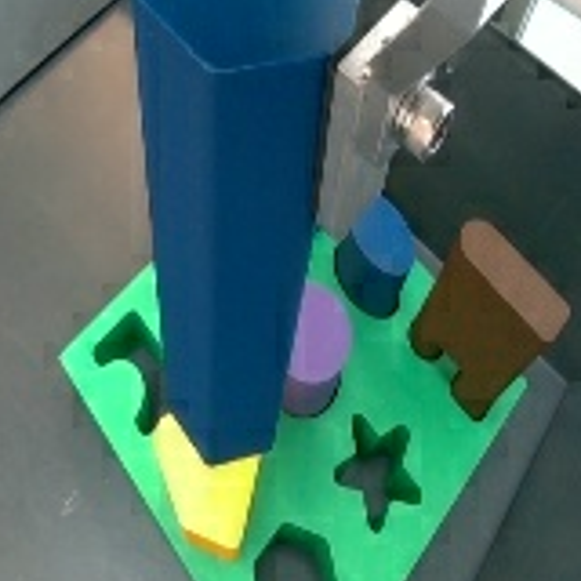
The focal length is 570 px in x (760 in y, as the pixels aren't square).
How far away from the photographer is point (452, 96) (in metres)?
0.430

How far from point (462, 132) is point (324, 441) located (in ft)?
0.668

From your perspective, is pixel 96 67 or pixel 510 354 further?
pixel 96 67

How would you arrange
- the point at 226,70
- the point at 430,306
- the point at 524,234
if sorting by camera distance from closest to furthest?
the point at 226,70 → the point at 430,306 → the point at 524,234

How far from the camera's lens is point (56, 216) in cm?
47.0

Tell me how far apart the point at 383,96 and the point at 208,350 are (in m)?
0.087

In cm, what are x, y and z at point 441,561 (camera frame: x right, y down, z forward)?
(10.3, 13.9, 41.4)

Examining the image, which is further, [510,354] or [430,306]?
[430,306]

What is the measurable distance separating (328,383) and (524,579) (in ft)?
0.544

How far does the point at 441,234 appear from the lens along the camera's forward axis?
0.491m

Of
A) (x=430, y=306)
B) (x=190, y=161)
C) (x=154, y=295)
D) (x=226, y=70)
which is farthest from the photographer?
(x=154, y=295)

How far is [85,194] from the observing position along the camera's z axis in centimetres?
48.1

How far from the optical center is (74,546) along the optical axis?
0.388 metres

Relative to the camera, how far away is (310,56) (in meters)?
0.110

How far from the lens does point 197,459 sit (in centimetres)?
31.7

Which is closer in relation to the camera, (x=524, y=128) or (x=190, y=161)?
(x=190, y=161)

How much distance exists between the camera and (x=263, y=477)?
36.9 centimetres

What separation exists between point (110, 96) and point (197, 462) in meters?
0.316

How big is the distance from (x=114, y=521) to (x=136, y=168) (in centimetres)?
22.6

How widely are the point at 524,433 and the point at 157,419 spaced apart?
0.276 meters

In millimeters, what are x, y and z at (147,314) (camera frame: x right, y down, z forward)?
(-102, 13, 397)

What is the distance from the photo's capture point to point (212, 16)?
111mm

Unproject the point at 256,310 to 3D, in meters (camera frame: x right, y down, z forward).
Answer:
(-0.010, 0.004, 0.165)
